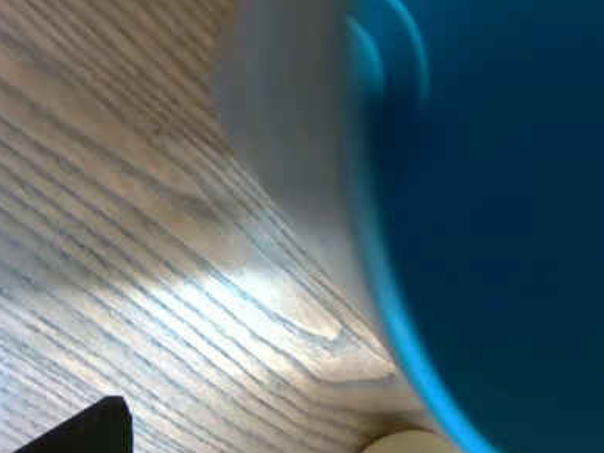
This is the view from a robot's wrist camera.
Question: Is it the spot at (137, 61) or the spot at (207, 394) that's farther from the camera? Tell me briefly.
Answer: I think the spot at (207, 394).

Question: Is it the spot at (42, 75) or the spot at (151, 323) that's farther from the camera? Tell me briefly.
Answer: I think the spot at (151, 323).

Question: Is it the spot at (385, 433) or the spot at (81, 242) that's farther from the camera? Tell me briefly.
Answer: I think the spot at (385, 433).

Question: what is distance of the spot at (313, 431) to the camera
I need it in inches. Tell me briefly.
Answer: Maybe 9.1 inches.

